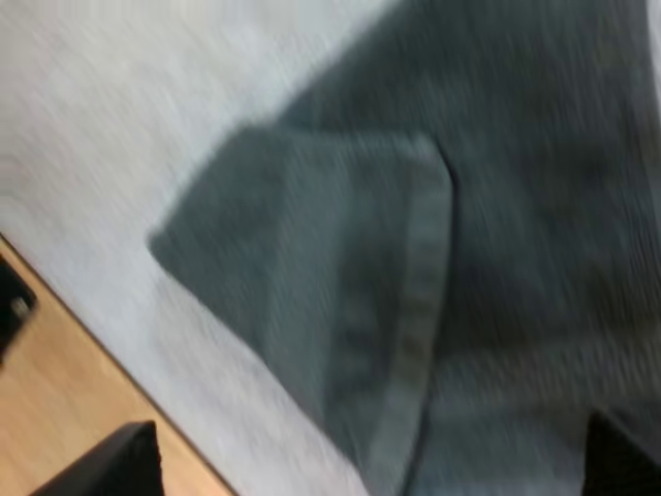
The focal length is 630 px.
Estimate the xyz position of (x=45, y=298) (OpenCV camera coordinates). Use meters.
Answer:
(-0.187, 0.026, 0.406)

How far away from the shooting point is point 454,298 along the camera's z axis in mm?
307

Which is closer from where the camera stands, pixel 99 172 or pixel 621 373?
pixel 621 373

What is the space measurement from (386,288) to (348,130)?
0.083 metres

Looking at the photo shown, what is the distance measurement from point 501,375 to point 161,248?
20.2 centimetres

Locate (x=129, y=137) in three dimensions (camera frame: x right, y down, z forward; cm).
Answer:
(-12.6, -7.2, 38.2)

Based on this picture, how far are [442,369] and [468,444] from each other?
39 millimetres

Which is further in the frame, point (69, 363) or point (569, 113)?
point (69, 363)

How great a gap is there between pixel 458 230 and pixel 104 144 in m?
0.225

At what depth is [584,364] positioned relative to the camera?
0.945 feet

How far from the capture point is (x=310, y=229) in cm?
33.2

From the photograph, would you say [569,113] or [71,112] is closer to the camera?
[569,113]

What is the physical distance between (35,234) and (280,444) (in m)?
0.210

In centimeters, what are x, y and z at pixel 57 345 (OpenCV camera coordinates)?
(-17.9, 5.6, 40.3)

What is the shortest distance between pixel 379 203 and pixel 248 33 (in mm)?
125

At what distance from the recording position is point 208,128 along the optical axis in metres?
0.364

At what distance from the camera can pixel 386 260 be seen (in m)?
0.319

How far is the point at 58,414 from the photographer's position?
0.407 metres

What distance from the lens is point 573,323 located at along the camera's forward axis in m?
0.289

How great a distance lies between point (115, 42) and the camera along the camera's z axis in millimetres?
380

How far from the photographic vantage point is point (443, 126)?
0.997 ft
